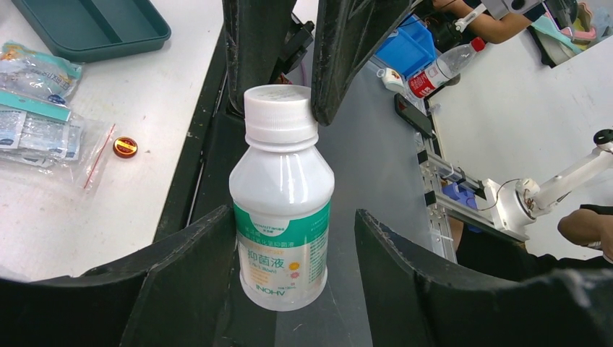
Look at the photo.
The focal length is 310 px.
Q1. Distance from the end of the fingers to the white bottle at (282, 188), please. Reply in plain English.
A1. Straight-line range from the fingertips to the white bottle at (282, 188): 1.6 in.

